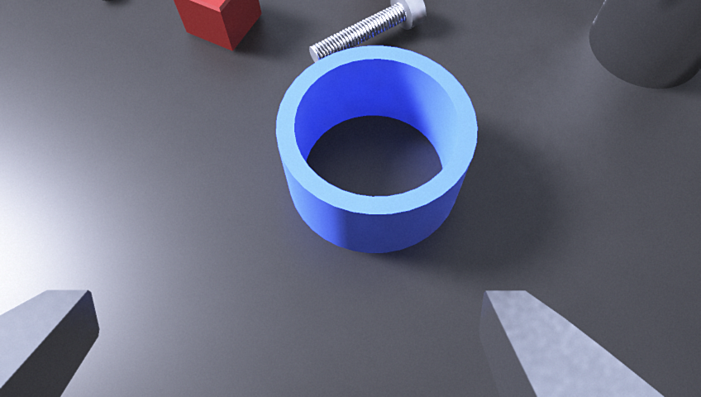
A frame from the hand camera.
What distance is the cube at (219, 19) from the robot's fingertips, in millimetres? about 245mm
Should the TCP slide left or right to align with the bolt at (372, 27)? right
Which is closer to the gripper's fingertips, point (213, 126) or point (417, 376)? point (417, 376)
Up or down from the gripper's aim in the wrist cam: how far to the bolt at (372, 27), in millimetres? up 28mm
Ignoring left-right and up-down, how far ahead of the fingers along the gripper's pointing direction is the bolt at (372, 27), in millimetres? about 243mm
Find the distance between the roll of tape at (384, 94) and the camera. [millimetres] about 281mm
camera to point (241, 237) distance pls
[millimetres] about 267mm
